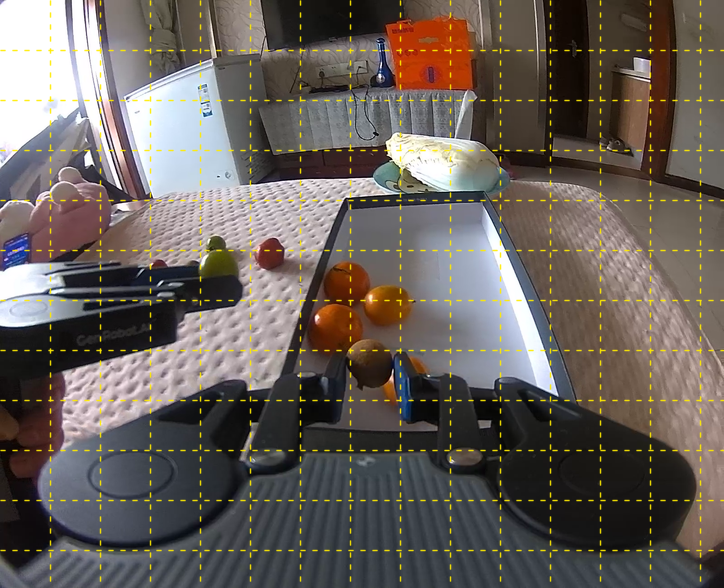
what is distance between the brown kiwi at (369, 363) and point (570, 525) It comes to 10.8 cm.
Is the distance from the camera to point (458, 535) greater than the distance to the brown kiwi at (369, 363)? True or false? False.
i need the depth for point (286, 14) It's roughly 165.4 cm from the lens.
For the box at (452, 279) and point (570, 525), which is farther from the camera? The farther one is the box at (452, 279).
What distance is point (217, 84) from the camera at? The camera is 150.8 cm from point (217, 84).
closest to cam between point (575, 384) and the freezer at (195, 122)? Going with point (575, 384).
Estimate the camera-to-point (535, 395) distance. Maybe 7.8 cm.
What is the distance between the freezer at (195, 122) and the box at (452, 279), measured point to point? 196.1 cm or so.
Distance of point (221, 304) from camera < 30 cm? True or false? True.
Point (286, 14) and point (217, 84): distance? Close to 73.4 cm.
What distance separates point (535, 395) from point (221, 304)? Around 15.9 cm, point to point.
